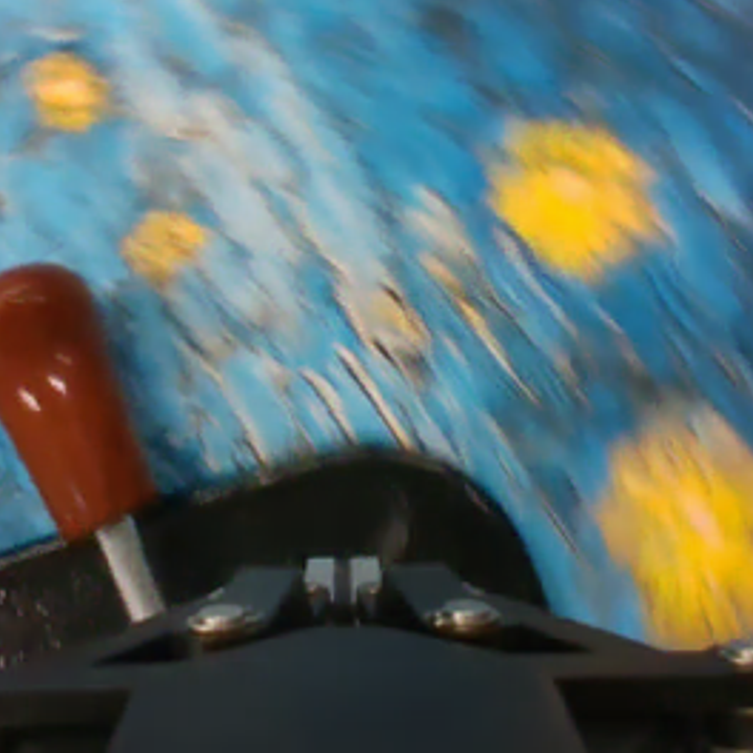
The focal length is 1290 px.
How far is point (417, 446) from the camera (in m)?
0.385
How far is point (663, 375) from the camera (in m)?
0.384
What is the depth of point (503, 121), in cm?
38.7
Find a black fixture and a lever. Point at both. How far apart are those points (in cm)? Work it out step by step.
Black fixture: at (300, 503), depth ≈ 37.6 cm
Lever: at (58, 403), depth ≈ 35.0 cm
Offset across the image ≈ 7.2 cm
Depth offset = 37.6 - 35.0 = 2.6 cm
Total distance = √(offset across the image² + depth offset²) = √(7.2² + 2.6²) = 7.7 cm
